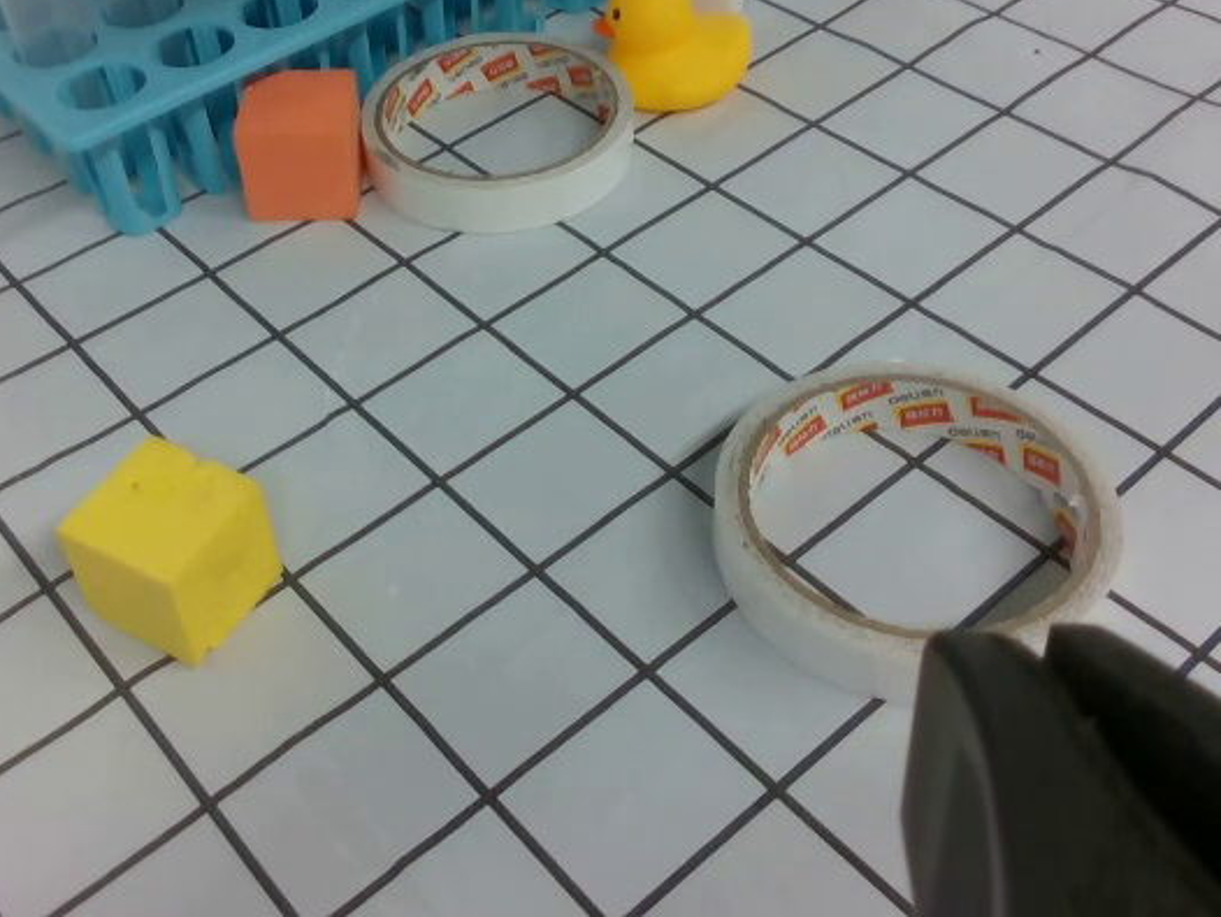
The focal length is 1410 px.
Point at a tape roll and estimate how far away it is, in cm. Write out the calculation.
Location: (502, 203)
Edge pixels: (363, 133), (632, 133)
Span in the image = 632 - 363 = 269 px
Actual span ~ 8.8 cm
Depth = focal length * actual span / span in the image = 1410 * 8.8 / 269 = 46.1 cm
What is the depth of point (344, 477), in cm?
37.8
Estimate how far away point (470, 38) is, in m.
0.50
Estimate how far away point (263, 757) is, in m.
0.32
